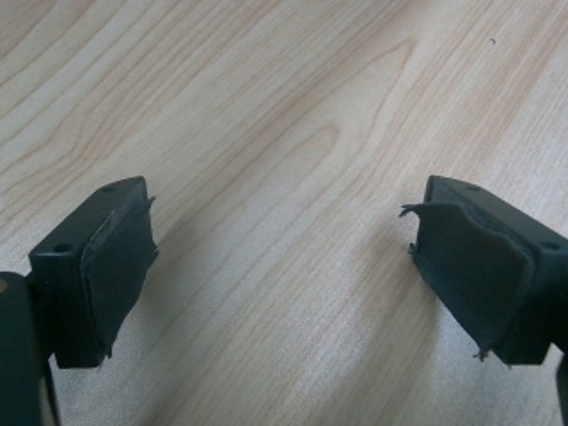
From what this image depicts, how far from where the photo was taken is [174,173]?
11.4 centimetres

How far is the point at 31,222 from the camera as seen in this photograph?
0.344 ft

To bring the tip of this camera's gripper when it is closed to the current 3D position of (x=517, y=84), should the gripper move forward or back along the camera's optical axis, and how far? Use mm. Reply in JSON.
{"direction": "forward", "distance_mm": 25}

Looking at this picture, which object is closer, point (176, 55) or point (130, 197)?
point (130, 197)

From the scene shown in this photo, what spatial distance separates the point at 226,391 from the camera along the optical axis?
9.2cm

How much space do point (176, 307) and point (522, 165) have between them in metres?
0.112

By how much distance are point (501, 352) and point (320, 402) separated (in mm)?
41

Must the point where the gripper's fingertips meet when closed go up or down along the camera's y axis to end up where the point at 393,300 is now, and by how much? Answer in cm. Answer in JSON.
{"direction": "down", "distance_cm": 2.1}

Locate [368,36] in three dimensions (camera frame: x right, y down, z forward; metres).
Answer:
(0.030, -0.064, 0.142)

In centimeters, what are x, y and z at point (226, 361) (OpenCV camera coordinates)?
(-1.4, 3.7, 9.4)

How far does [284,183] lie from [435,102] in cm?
6.0

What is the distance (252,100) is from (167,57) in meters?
0.035

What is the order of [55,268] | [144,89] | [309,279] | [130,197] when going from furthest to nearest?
[144,89] > [309,279] > [130,197] > [55,268]

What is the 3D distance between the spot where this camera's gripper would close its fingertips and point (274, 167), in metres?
0.018

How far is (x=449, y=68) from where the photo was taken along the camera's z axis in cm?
13.8

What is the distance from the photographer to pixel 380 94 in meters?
0.131

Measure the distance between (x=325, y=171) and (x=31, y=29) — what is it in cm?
11.9

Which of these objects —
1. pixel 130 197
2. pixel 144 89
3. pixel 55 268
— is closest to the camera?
pixel 55 268

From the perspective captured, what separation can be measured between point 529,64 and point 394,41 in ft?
0.157

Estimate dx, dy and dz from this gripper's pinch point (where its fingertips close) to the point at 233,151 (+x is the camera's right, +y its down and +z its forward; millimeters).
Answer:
(-18, -21, 7)

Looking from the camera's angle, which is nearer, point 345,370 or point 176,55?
point 345,370

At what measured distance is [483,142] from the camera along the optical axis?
126mm

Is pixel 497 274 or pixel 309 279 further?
pixel 309 279

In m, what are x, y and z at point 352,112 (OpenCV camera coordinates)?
(0.022, -0.033, 0.128)

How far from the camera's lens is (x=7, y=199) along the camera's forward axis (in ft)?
0.352

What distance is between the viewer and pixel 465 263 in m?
0.080

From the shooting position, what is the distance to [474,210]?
3.12 inches
